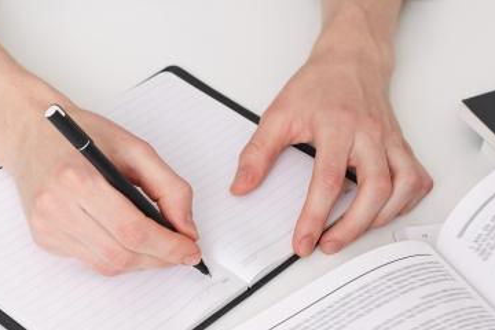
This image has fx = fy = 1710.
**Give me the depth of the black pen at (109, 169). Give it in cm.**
105.9 centimetres

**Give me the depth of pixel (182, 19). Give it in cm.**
130.3 centimetres

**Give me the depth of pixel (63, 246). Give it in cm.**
108.2 centimetres

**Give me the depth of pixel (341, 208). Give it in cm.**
114.0 centimetres

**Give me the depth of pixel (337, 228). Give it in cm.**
111.4 centimetres

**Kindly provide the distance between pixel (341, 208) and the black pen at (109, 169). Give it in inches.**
7.0 inches

